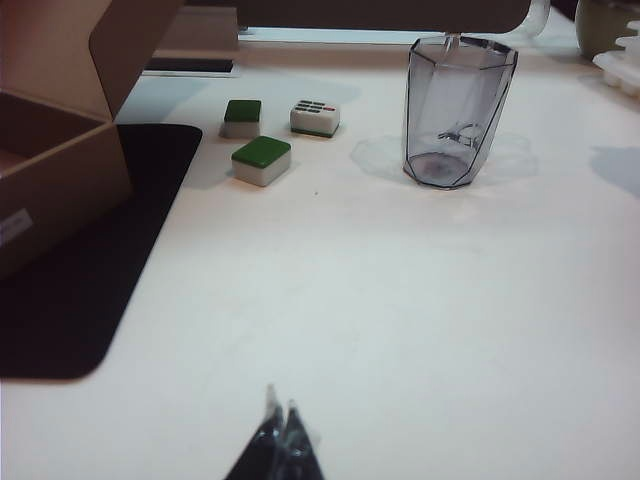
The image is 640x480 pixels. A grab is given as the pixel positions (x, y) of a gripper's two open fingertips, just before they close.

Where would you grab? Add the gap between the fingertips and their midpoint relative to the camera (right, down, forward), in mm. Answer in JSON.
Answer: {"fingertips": [[227, 157], [305, 173]], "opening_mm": 74, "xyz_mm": [-52, -63, 393]}

